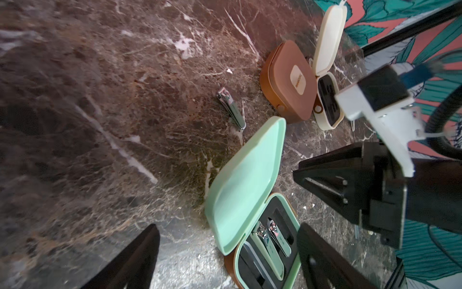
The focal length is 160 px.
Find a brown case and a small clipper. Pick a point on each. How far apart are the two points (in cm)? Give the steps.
Brown case: pixel (287, 78), depth ≈ 24.9 cm
Small clipper: pixel (223, 94), depth ≈ 19.7 cm
Offset in the image plane ≈ 10.4 cm
Depth offset = 24.9 − 19.7 = 5.2 cm
Distance = √(offset in the image plane² + depth offset²) = √(10.4² + 5.2²) = 11.6 cm
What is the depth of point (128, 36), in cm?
15.3
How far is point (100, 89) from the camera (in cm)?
13.5
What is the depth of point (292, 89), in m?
0.253
